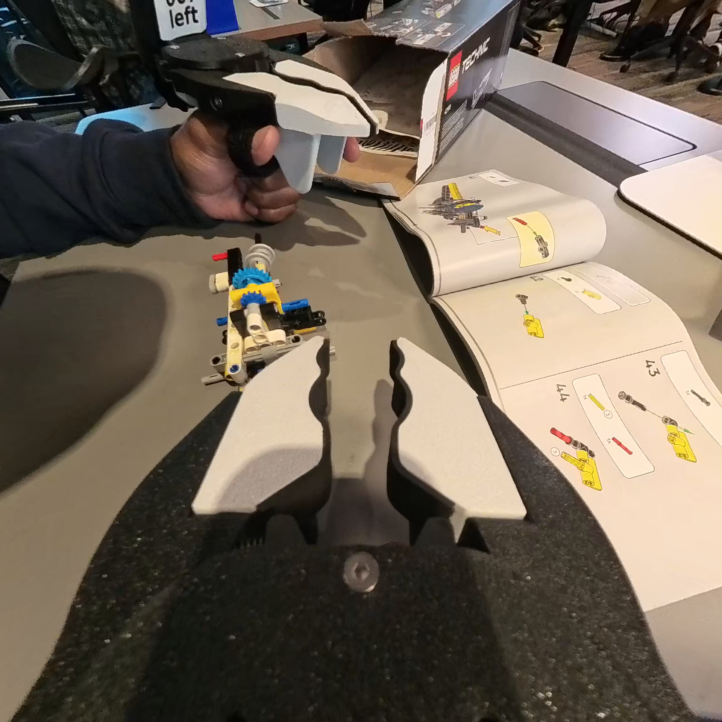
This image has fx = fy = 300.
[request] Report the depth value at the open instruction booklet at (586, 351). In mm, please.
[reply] About 176 mm.
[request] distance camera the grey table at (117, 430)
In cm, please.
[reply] About 18.8 cm.
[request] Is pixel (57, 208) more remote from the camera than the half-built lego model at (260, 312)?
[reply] Yep.
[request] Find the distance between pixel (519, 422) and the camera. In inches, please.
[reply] About 6.6 in.
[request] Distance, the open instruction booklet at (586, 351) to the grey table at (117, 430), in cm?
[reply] About 28.6 cm.
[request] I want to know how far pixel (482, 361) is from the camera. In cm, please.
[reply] About 17.4 cm.
